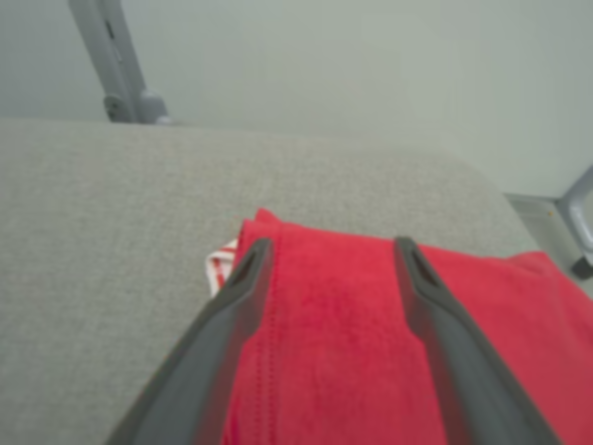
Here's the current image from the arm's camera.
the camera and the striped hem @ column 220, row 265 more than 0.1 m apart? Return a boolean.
true
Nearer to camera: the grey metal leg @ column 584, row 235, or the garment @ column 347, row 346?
The garment is in front.
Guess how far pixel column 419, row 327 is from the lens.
Close to 0.08 m.
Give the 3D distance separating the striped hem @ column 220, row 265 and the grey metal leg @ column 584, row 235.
I get 0.88 m.
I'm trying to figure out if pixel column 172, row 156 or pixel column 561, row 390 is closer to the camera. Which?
It looks like pixel column 561, row 390 is nearer.
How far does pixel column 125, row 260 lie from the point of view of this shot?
I'd say 0.19 m.
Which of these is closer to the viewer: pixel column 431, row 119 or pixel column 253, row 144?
That would be pixel column 253, row 144.
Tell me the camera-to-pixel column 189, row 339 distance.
Pixel column 189, row 339 sits about 0.07 m away.
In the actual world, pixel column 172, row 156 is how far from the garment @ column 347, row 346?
The distance is about 0.21 m.
